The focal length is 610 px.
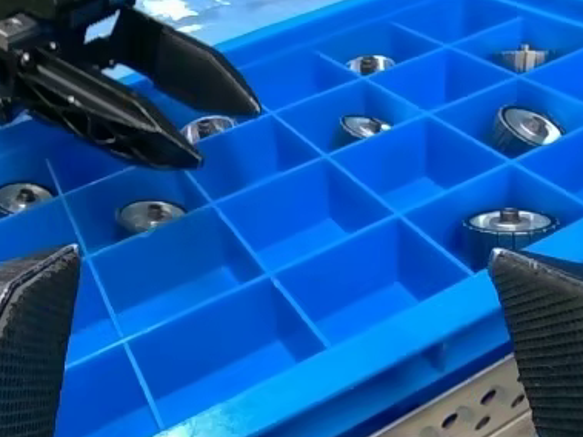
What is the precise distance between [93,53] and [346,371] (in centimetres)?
17.2

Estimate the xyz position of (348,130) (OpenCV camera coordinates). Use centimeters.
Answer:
(2.6, -4.1, 28.6)

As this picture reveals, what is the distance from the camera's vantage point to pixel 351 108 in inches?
12.16

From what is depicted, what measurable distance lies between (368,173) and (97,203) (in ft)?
0.397

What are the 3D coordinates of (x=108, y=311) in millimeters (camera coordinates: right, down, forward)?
(-66, 34, 211)

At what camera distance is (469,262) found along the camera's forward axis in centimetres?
23.7

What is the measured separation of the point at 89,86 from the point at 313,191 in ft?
0.339

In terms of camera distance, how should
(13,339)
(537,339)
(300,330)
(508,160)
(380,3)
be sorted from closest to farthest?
1. (13,339)
2. (537,339)
3. (300,330)
4. (508,160)
5. (380,3)

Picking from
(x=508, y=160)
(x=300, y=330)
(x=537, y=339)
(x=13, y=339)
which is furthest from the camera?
(x=508, y=160)

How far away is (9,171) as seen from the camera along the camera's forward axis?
27.8 cm

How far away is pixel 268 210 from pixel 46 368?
178 millimetres

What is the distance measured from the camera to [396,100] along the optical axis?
298 millimetres

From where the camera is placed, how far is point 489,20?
35.7 centimetres

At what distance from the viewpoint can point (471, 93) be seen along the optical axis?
31.9cm

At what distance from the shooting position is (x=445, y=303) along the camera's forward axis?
6.81 inches

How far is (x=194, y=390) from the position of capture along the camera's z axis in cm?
20.6

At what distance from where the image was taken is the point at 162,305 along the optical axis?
0.235 m

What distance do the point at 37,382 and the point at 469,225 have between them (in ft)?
0.617

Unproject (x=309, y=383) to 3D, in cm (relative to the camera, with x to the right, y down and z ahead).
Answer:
(0.4, 4.2, 15.6)

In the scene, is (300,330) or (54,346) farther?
(300,330)

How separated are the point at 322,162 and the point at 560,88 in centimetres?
13.1

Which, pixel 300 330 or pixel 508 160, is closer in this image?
pixel 300 330

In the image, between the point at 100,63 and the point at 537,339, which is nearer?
the point at 537,339
